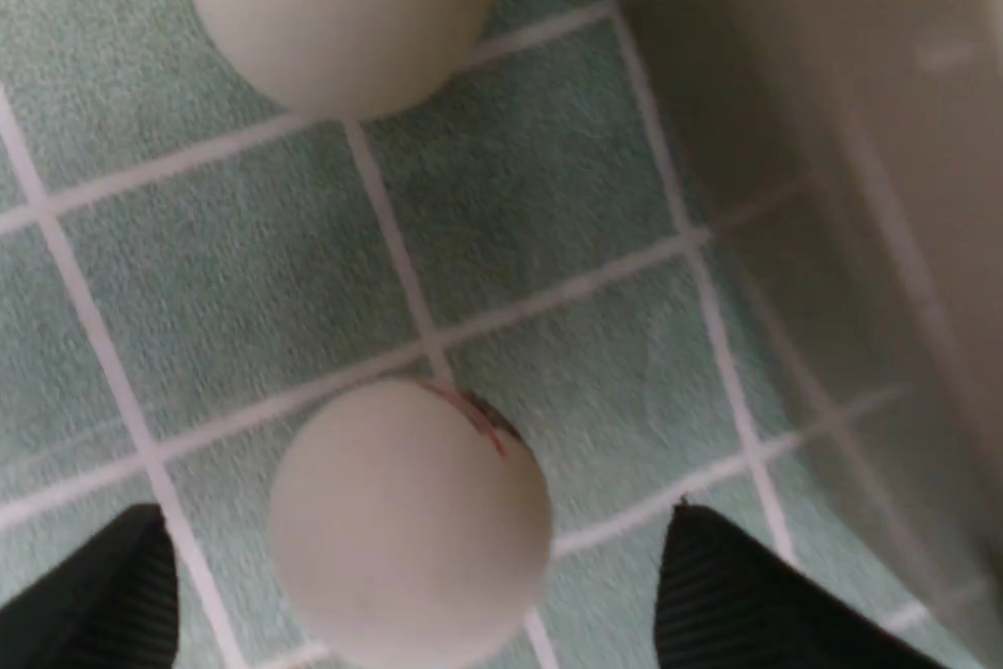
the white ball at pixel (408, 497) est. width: 1.5in
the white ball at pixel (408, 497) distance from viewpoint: 4.5in
